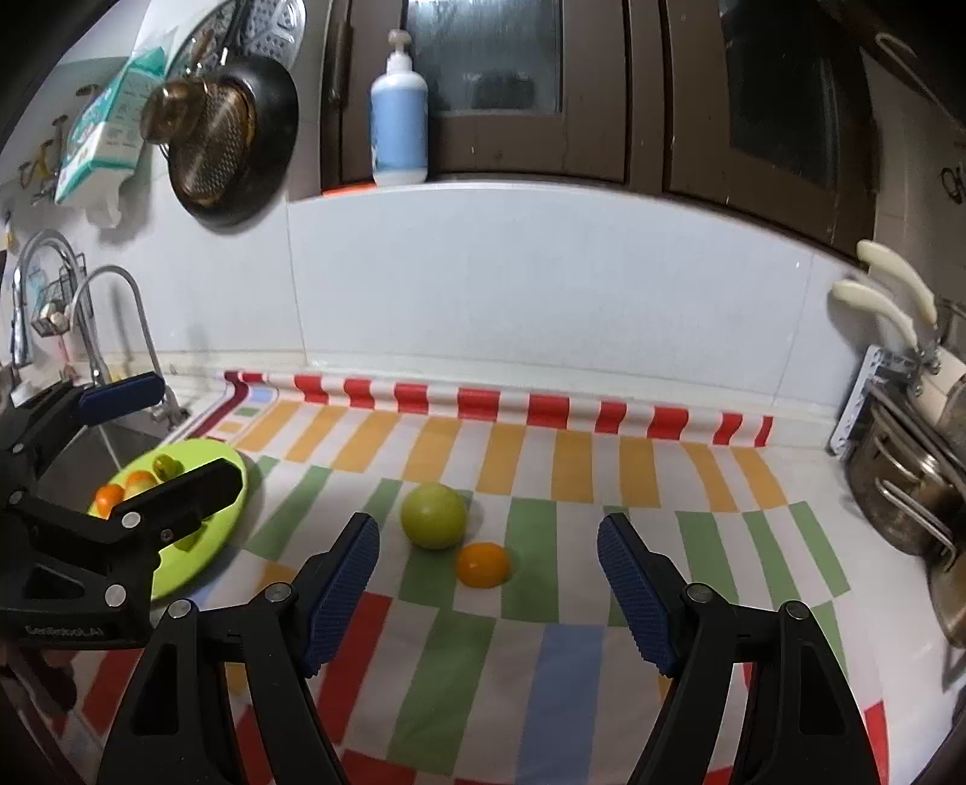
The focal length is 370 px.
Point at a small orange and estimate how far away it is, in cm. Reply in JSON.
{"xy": [482, 565], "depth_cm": 22.6}
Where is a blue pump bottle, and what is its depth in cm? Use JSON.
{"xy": [399, 121], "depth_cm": 27.6}
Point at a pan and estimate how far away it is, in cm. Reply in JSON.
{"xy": [233, 145], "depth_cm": 24.5}
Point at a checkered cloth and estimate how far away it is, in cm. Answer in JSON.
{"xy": [562, 683], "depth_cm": 17.5}
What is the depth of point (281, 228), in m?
0.340
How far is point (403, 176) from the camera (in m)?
0.315
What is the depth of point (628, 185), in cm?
33.1
